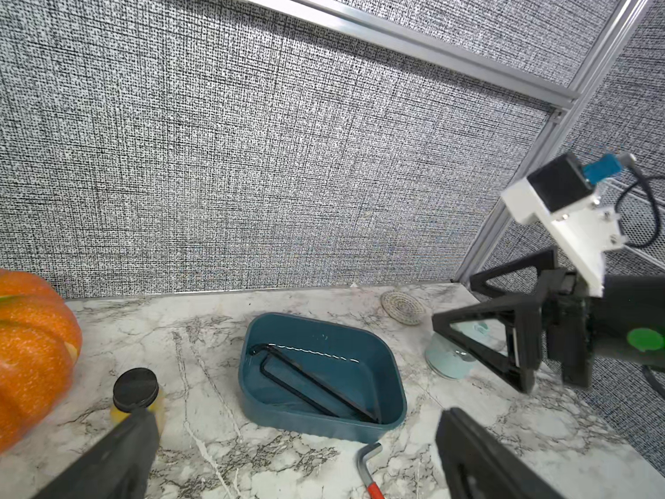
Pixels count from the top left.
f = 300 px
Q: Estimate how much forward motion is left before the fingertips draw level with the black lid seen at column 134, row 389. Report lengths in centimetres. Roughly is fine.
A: 15 cm
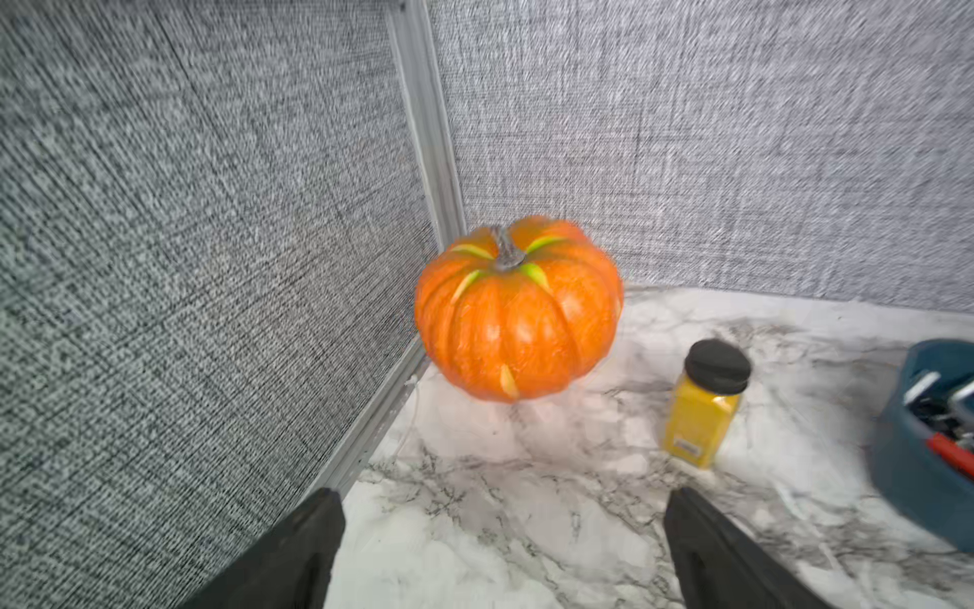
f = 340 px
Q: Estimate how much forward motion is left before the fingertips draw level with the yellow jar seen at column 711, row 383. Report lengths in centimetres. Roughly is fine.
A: 13 cm
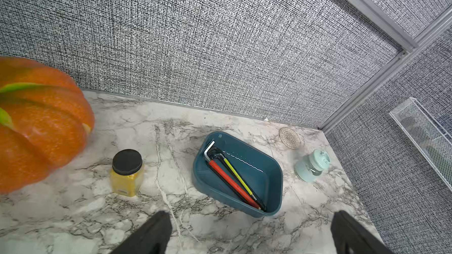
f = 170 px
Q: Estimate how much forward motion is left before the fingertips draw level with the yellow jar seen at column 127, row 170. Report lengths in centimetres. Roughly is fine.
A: 16 cm
